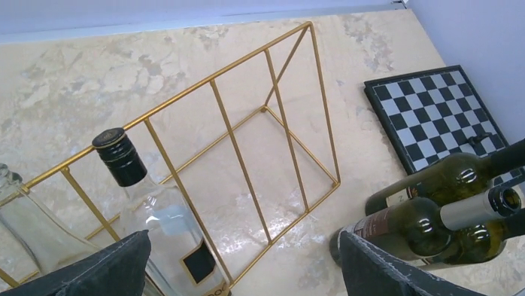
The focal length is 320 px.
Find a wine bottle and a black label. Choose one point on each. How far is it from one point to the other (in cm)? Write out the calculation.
Wine bottle: at (410, 229), depth ~ 37.3 cm
Black label: at (199, 263), depth ~ 34.5 cm
Offset across the image ~ 24.1 cm
Depth offset = 37.3 - 34.5 = 2.8 cm
Distance = sqrt(offset across the image**2 + depth offset**2) = sqrt(24.1**2 + 2.8**2) = 24.3 cm
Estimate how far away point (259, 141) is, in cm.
57.8
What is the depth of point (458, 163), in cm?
41.6
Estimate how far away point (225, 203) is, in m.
0.519
